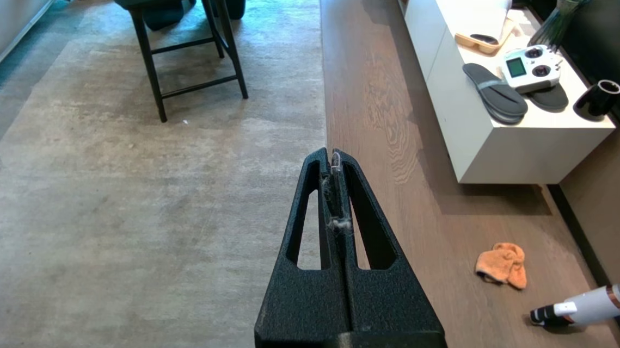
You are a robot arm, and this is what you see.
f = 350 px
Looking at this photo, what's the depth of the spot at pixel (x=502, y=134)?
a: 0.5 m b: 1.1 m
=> b
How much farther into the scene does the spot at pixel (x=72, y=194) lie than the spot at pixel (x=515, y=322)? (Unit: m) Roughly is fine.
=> 0.2 m
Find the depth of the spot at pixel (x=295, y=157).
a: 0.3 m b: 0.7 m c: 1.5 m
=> c
